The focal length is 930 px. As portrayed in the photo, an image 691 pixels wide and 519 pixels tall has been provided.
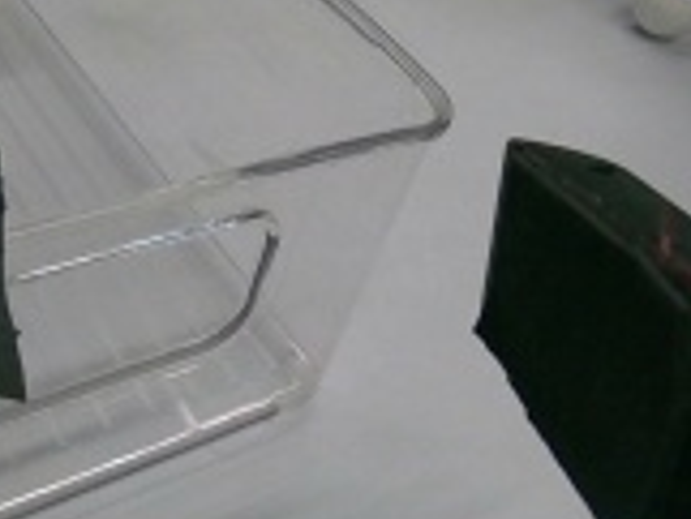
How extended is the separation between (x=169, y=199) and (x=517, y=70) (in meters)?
0.242

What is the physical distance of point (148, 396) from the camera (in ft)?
0.550

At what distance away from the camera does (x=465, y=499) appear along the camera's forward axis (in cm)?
20.4

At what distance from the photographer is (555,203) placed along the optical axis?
0.097 meters

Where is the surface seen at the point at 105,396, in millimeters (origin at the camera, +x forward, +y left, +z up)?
(160, 43, -24)

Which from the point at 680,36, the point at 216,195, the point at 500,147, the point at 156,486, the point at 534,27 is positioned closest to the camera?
the point at 216,195

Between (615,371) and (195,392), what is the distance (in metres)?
0.104

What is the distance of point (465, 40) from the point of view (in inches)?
13.87

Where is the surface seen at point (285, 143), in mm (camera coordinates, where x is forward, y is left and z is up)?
(206, 14, 25)

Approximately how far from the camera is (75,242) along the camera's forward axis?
0.121 m

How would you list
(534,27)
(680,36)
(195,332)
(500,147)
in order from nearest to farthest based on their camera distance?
(195,332) → (500,147) → (534,27) → (680,36)

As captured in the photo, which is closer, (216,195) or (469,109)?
(216,195)

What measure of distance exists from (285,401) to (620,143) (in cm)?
18.0

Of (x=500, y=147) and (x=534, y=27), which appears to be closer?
(x=500, y=147)

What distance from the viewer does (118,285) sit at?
14.0 cm

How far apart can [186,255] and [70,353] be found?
0.080 ft

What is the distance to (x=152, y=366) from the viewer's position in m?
0.155

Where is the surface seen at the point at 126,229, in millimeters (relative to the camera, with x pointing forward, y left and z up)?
(126, 30, 4)

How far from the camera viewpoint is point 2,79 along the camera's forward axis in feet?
0.841

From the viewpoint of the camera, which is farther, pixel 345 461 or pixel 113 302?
pixel 345 461

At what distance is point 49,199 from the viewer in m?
0.228

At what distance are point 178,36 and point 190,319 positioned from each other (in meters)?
0.098

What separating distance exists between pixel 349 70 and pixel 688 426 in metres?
0.115
